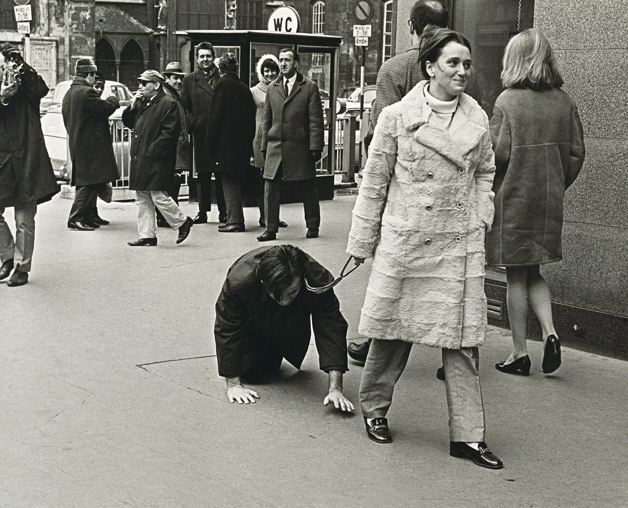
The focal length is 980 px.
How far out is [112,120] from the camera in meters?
15.5

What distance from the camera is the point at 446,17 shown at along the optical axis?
20.2 feet

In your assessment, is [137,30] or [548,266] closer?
[548,266]

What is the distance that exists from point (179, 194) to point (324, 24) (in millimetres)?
40119

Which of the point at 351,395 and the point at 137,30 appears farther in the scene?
the point at 137,30

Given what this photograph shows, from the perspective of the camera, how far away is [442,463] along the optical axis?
4675 millimetres

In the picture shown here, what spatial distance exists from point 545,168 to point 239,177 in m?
6.51

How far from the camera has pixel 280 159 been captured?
11547 millimetres

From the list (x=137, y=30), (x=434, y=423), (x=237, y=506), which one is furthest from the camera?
(x=137, y=30)

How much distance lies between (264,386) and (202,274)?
12.3 ft

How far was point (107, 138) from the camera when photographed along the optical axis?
485 inches

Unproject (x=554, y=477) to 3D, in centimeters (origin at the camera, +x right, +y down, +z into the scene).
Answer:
(111, 103, 451)

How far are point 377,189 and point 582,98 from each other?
9.07 ft

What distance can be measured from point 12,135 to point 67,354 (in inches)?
117

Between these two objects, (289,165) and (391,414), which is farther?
(289,165)

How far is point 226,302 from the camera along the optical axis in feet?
17.6

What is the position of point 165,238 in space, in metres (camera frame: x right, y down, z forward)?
(-1.78, -0.19, 11.69)

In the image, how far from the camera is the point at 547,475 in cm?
453

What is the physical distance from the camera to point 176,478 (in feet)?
14.5

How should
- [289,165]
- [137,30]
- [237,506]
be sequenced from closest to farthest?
[237,506]
[289,165]
[137,30]

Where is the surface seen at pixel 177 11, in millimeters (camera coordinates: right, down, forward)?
(-7979, -14151, 57109)

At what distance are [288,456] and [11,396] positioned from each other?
185cm

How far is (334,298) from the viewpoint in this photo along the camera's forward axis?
5.39 m
